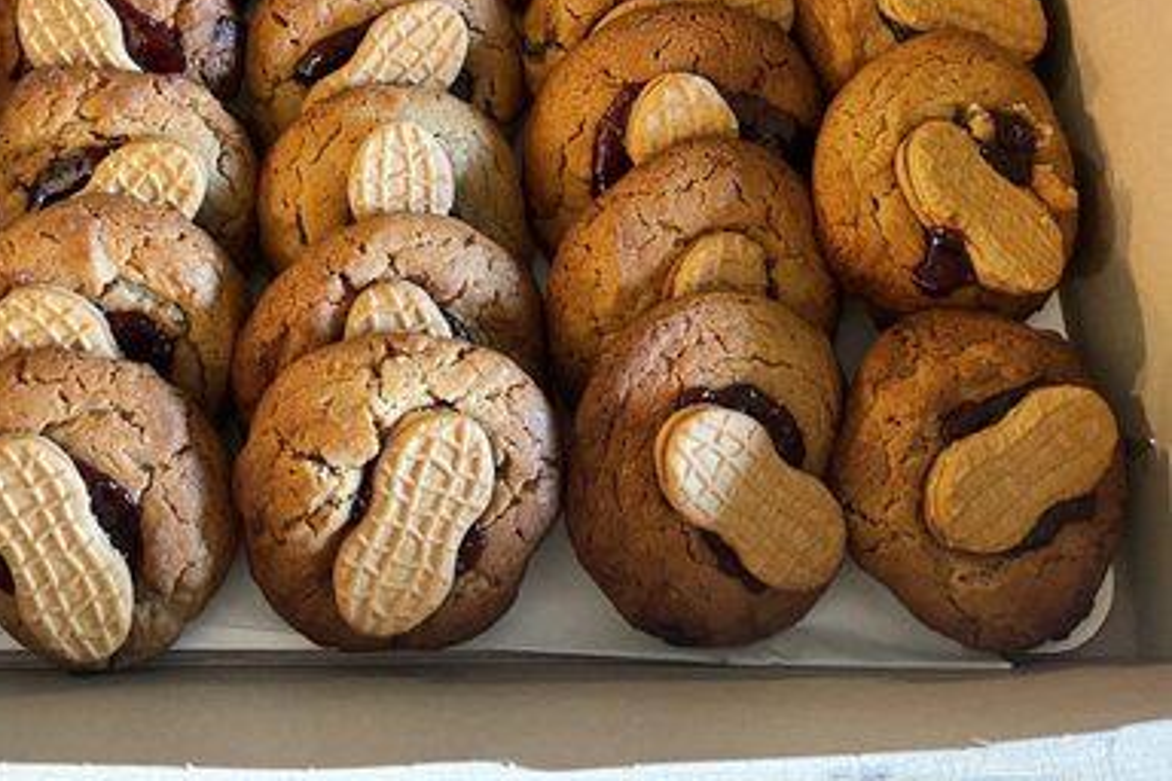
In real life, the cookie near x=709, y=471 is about 88 millimeters long.
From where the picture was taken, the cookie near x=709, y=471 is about 637 millimeters away.
